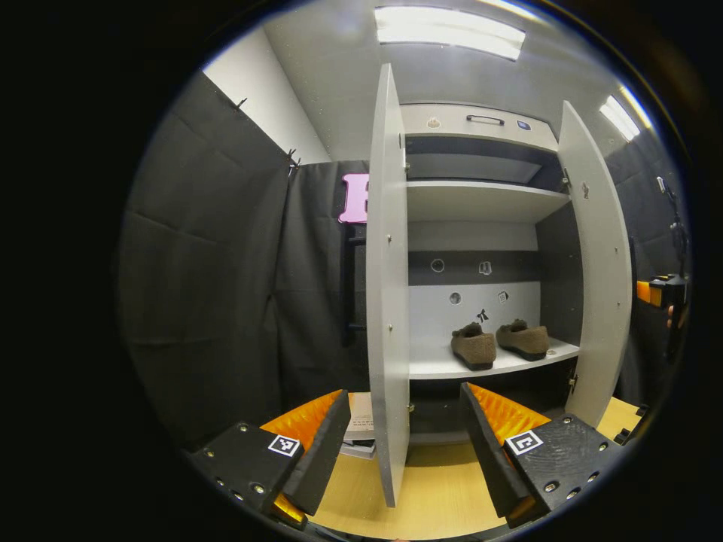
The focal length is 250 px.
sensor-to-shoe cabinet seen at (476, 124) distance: 48.7 centimetres
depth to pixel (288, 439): 8.6 centimetres
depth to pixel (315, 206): 135.2 centimetres
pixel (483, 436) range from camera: 8.2 centimetres
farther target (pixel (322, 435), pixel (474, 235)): pixel (474, 235)
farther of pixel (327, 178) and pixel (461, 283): pixel (327, 178)
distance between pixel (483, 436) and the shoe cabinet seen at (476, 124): 73.0 centimetres
